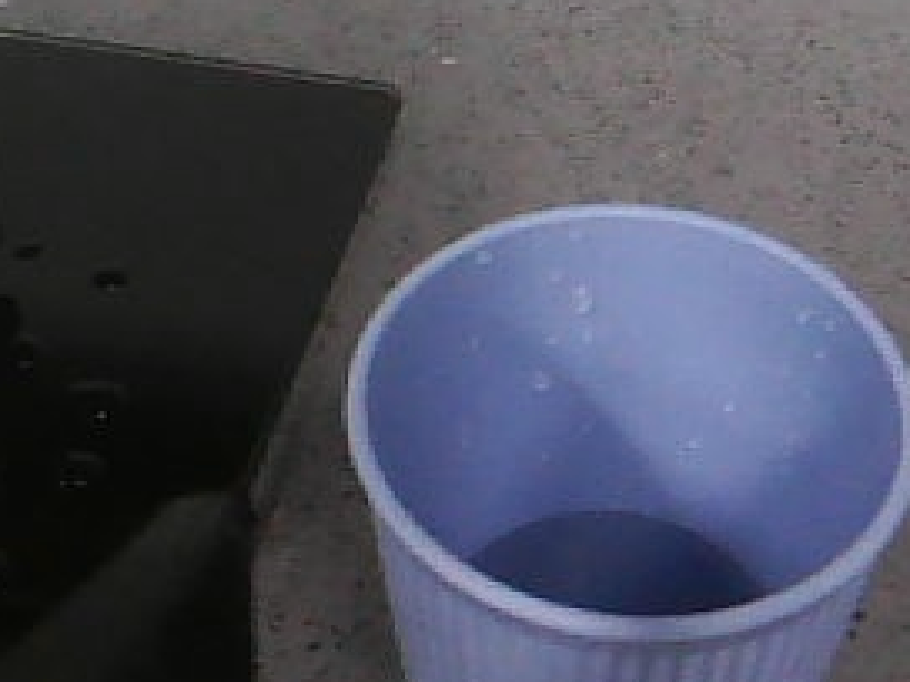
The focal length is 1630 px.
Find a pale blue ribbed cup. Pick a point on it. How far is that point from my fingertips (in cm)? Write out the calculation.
Where the fingertips would meet: pixel (643, 606), depth ≈ 11.7 cm
Pale blue ribbed cup: pixel (657, 389), depth ≈ 28.2 cm
Ahead = object depth - fingertip depth = 28.2 - 11.7 = 16.5 cm
Right of the fingertips ≈ 0.3 cm
Down from the fingertips ≈ 0.7 cm
Straight-line distance = sqrt(ahead^2 + right^2 + down^2) = sqrt(16.5^2 + 0.3^2 + 0.7^2) = 16.5 cm
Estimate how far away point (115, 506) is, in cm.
33.8
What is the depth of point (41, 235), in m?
0.397
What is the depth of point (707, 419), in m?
0.282
